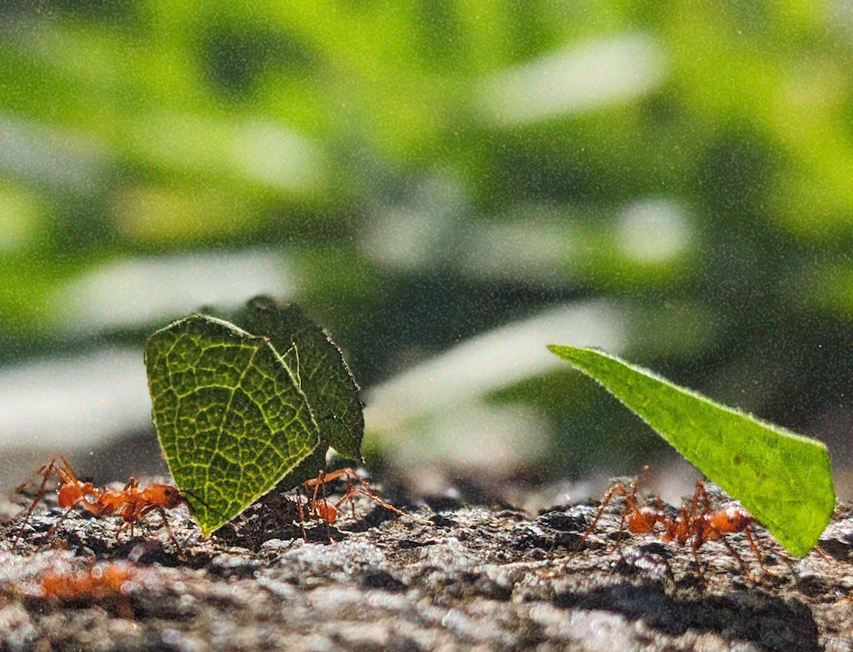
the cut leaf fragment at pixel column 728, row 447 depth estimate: 7.1 cm
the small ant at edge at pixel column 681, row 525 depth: 8.1 cm
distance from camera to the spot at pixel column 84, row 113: 11.0 cm
